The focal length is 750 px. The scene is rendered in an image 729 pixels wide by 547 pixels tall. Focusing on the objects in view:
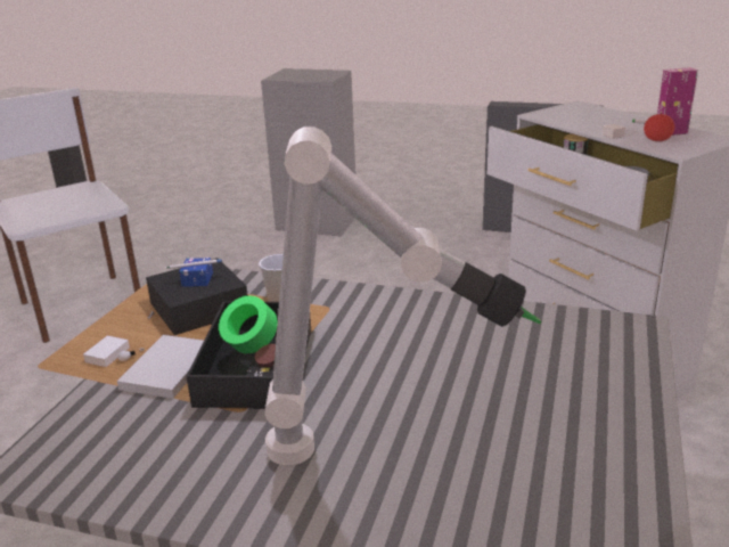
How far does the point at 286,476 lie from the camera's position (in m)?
1.304

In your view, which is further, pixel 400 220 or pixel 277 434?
pixel 277 434

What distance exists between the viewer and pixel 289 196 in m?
1.128

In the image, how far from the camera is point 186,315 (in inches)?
68.24

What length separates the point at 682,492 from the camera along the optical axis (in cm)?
123.6

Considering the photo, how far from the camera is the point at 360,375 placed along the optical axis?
1570mm

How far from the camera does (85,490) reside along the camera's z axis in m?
1.291

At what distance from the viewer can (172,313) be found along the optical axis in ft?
5.622

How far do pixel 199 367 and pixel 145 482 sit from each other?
0.287 m

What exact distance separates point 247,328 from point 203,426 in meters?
0.353

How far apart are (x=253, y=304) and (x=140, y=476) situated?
1.408 feet

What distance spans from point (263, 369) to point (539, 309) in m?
0.681

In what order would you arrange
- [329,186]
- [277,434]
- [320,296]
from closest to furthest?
[329,186] < [277,434] < [320,296]

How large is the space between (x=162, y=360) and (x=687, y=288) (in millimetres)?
1530

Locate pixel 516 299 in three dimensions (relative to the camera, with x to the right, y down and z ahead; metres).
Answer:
(0.244, 0.041, 1.203)

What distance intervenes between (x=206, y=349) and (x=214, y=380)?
0.136 metres

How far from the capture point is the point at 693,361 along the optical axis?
2.414 meters

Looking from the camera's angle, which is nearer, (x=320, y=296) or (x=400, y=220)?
(x=400, y=220)

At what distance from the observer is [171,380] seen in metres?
1.539

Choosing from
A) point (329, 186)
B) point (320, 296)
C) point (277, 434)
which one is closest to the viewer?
point (329, 186)

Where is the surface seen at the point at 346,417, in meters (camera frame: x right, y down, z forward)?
(-0.034, 0.278, 1.445)

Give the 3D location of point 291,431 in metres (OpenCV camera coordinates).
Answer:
(-0.129, 0.277, 1.315)

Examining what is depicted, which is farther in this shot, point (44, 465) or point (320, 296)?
point (320, 296)
